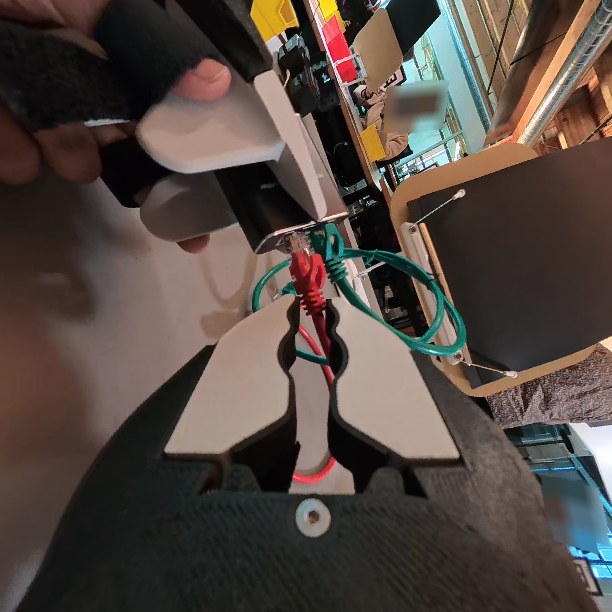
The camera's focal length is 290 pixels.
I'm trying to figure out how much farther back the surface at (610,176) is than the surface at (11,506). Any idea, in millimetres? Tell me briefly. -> Roughly 342 mm.
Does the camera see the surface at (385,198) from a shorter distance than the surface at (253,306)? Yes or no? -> No.
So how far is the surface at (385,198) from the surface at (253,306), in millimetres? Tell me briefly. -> Roughly 1669 mm in a straight line.
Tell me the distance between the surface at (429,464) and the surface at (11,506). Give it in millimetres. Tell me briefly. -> Approximately 140 mm.
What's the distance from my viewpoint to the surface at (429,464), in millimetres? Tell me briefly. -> I'd say 61 mm.
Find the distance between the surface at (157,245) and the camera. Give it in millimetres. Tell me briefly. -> That's 196 mm.
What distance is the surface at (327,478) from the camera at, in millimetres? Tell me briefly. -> 275 mm or so.
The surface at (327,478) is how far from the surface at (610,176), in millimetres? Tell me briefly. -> Looks like 602 mm.
